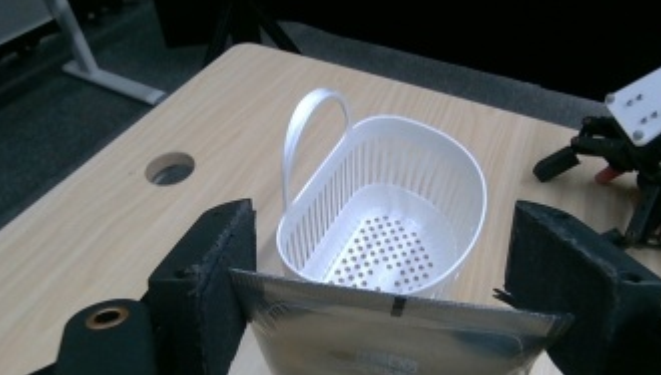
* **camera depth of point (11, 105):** 167 cm
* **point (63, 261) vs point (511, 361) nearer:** point (511, 361)
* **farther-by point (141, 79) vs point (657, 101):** 148 cm
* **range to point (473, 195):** 30 cm
